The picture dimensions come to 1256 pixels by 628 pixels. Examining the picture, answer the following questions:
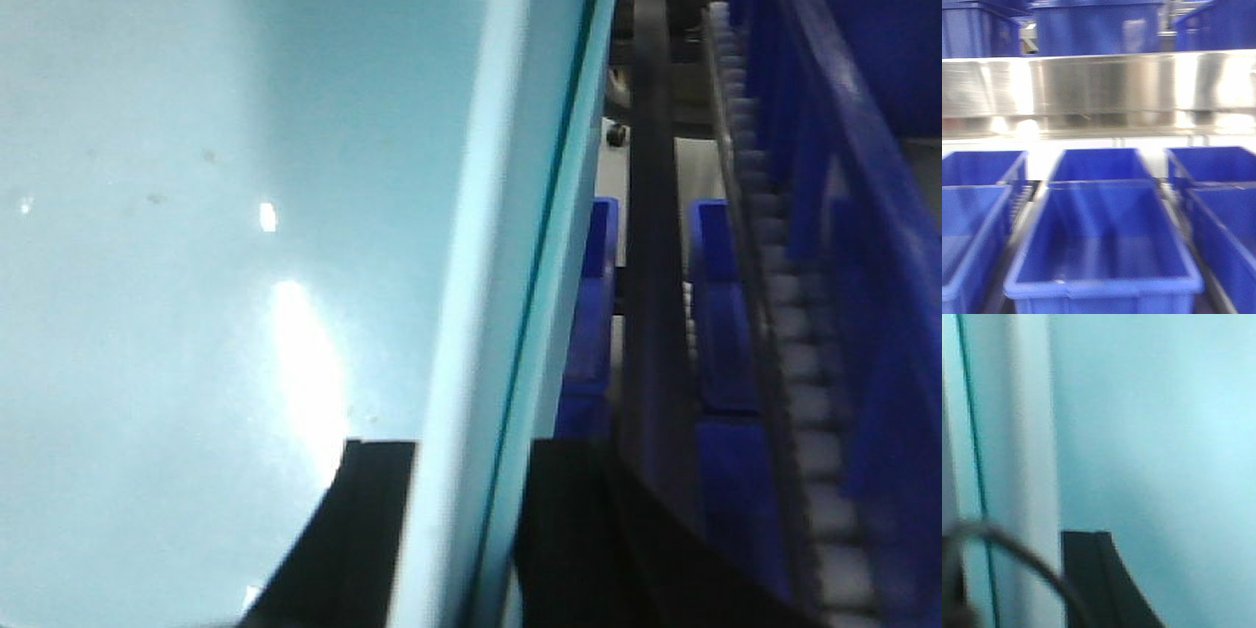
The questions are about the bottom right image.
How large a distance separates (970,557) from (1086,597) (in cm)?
2.3

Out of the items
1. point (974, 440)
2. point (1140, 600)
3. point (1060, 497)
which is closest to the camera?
point (1140, 600)

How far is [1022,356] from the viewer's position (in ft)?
0.323

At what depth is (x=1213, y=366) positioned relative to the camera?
20.6 cm

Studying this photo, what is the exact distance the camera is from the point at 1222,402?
209 millimetres

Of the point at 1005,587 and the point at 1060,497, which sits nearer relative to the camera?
the point at 1005,587

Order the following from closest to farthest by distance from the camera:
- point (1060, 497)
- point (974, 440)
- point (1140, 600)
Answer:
1. point (1140, 600)
2. point (974, 440)
3. point (1060, 497)

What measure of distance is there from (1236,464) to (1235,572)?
3.4cm

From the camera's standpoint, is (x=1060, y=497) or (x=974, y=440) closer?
(x=974, y=440)

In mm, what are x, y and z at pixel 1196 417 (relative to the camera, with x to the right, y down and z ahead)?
(29, -16, 207)

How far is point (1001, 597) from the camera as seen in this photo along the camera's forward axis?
106mm

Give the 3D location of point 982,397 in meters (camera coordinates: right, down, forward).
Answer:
(-0.020, -0.013, 0.115)

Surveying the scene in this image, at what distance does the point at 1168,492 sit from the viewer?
0.685 ft

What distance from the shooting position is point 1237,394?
0.211 m

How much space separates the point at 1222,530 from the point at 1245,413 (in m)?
0.037

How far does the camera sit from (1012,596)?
10.2 centimetres

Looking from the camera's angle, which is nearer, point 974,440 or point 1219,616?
point 974,440

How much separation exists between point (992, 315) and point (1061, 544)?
3.9 centimetres

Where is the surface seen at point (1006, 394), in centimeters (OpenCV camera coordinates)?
(-1.4, -1.2, 10.4)

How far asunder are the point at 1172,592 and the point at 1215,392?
0.063 meters

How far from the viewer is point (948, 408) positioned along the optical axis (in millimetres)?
122

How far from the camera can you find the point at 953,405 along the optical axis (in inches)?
4.76
